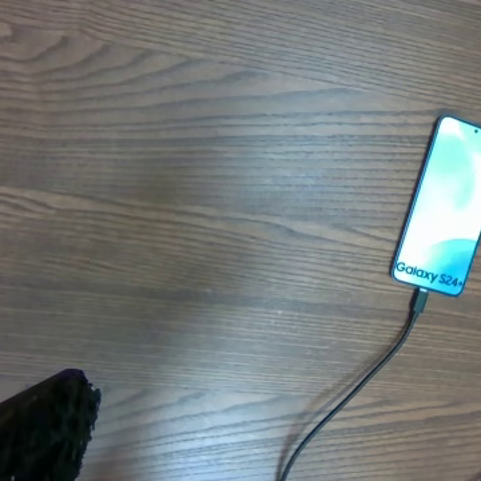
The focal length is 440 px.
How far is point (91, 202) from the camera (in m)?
0.35
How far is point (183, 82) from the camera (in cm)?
35.5
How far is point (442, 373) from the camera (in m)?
0.43
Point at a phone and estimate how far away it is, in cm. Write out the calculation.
Location: (468, 148)
Edges: (426, 288), (475, 125)
Size in the image = √((475 - 426)² + (288 - 125)²) = 170 px
Real size ≈ 15.6 cm
Distance from the camera = focal length · real size / size in the image = 440 · 15.6 / 170 = 40.4 cm
